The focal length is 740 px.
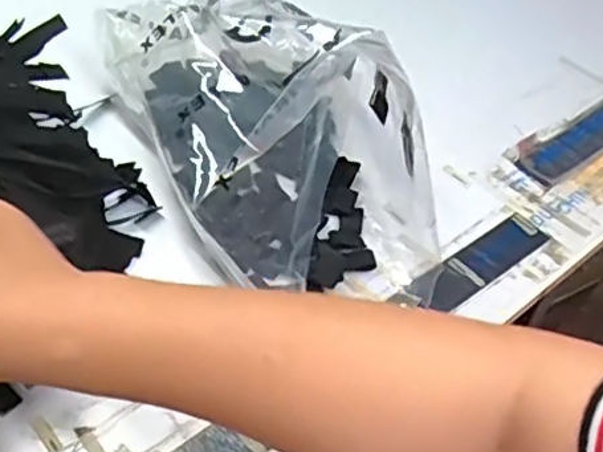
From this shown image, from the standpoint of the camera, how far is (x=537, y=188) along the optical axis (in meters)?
0.713

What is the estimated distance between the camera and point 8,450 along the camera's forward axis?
48.7cm

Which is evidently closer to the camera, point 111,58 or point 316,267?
point 316,267

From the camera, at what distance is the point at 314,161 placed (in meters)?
0.487

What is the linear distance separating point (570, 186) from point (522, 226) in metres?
0.074

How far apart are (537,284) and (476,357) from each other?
0.351 m

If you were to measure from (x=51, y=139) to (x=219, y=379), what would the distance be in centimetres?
28.2

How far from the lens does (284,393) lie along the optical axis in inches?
12.45

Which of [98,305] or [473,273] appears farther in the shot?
[473,273]

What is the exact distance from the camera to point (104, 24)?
693 mm

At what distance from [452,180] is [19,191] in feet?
1.310

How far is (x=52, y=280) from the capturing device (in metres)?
0.321

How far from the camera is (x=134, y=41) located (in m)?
0.680

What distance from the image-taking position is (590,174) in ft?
2.401

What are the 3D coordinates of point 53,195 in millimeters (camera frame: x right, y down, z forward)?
(-169, -21, 495)

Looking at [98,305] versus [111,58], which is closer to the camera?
[98,305]

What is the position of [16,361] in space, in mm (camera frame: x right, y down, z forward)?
(-122, 58, 310)

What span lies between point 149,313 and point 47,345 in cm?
4.5

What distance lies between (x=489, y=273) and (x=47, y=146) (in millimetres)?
372

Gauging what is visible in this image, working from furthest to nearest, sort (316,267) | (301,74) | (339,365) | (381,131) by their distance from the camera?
(381,131)
(316,267)
(301,74)
(339,365)

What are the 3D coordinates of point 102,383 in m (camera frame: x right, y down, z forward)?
(-0.086, 0.068, 0.315)

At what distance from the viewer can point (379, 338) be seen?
314 mm

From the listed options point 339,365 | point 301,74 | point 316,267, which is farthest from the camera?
point 316,267
